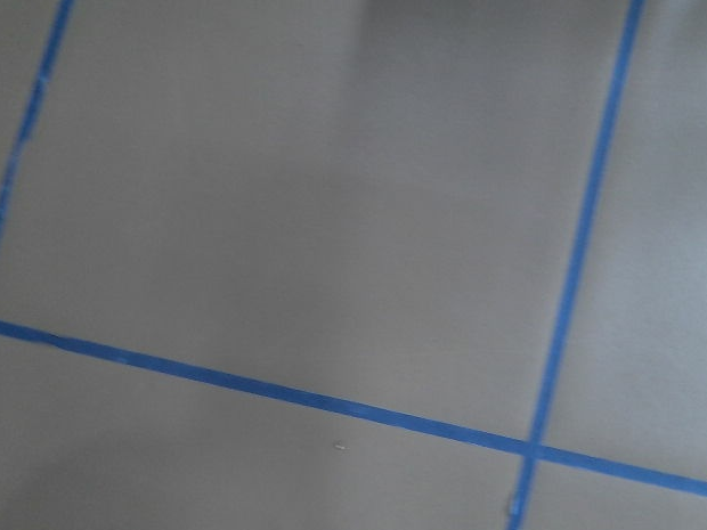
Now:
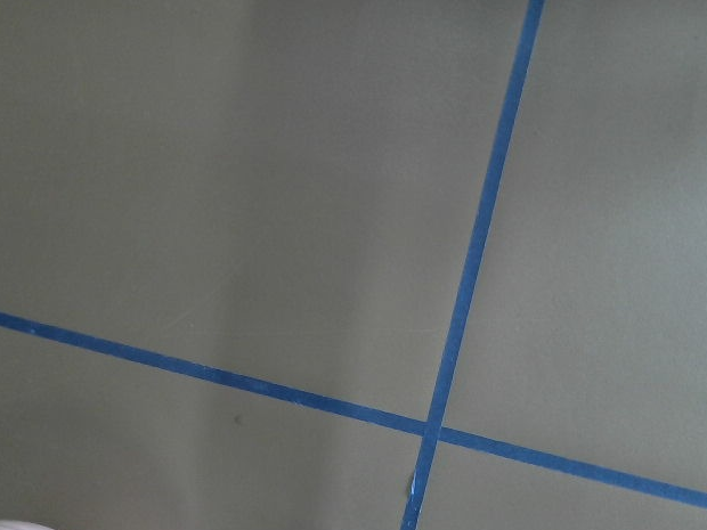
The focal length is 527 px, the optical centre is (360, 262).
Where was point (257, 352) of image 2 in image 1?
[358, 373]
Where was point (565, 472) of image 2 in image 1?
[657, 487]
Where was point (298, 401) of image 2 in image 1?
[399, 423]
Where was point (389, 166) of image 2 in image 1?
[489, 191]
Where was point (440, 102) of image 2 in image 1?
[538, 130]
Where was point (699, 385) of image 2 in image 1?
out of view
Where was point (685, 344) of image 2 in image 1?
out of view
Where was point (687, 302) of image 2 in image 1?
out of view
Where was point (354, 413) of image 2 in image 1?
[455, 433]
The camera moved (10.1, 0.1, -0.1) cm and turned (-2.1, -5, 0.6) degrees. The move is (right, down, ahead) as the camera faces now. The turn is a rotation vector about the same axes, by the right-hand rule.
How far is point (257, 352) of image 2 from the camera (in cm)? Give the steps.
Match in image 1: (358, 373)
Lens distortion: small
With the camera's turn undone = (358, 373) rotated by (2.1, 5, -0.6) degrees = (405, 353)
Disparity in x = 405 - 257 = 148 px
Pixels from centre = 405 - 360 = 45 px
Depth = (focal length * move right - pixels from centre * move ahead) / disparity = (527 * 10.1 - 45 * (-0.1)) / 148 = (5322.7 - (-4.5)) / 148 = 5327.2 / 148 = 36.0 cm
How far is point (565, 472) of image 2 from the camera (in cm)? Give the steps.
Match in image 1: (657, 487)
Lens distortion: small
With the camera's turn undone = (657, 487) rotated by (2.1, 5, -0.6) degrees = (718, 473)
Disparity in x = 718 - 565 = 153 px
Pixels from centre = 718 - 360 = 358 px
Depth = (focal length * move right - pixels from centre * move ahead) / disparity = (527 * 10.1 - 358 * (-0.1)) / 153 = (5322.7 - (-35.8)) / 153 = 5358.5 / 153 = 35.0 cm
